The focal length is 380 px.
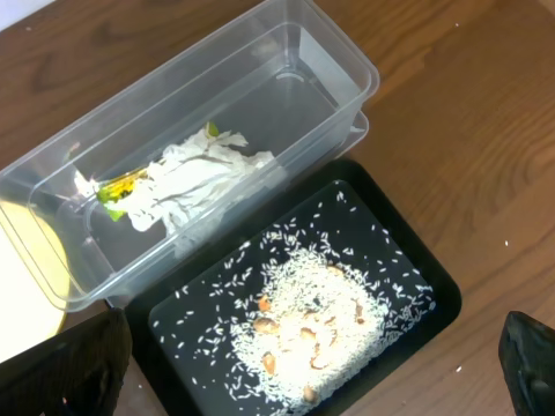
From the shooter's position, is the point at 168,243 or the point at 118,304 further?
the point at 118,304

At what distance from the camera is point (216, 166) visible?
384mm

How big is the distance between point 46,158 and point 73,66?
18.7 cm

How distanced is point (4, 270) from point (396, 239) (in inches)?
15.78

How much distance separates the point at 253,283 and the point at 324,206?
109 millimetres

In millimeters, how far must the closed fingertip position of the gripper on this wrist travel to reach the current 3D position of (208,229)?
282

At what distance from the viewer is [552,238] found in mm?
379

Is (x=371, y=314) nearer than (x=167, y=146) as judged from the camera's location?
Yes

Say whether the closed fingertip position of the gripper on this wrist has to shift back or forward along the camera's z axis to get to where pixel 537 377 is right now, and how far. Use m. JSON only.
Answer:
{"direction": "back", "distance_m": 0.019}

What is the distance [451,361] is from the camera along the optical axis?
1.176 feet

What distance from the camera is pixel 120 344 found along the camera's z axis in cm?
9.7

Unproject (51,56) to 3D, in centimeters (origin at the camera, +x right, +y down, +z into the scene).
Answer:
(-26.8, -18.2, 46.8)

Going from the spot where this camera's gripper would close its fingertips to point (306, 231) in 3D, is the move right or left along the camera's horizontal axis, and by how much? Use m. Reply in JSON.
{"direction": "right", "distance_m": 0.024}

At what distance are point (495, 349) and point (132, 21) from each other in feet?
1.826

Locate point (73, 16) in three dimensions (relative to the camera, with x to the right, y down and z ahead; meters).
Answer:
(-0.249, -0.236, 0.480)

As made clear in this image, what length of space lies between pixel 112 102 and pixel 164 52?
0.540 feet

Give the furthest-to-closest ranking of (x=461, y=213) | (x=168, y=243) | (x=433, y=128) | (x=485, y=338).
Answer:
(x=433, y=128) > (x=461, y=213) > (x=485, y=338) > (x=168, y=243)

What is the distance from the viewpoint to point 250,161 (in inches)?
15.34

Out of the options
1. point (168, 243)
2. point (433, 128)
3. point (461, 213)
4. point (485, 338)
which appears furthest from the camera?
point (433, 128)

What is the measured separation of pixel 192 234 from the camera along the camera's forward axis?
34.6cm

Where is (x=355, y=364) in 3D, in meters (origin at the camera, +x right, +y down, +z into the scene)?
(0.076, 0.152, 0.360)

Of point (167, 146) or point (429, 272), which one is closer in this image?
point (429, 272)

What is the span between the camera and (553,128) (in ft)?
1.342

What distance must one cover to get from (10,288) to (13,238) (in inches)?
4.87

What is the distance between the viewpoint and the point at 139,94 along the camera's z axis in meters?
0.338

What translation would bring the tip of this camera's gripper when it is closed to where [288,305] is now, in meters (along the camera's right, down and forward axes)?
(0.004, 0.063, 0.282)

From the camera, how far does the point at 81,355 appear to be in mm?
82
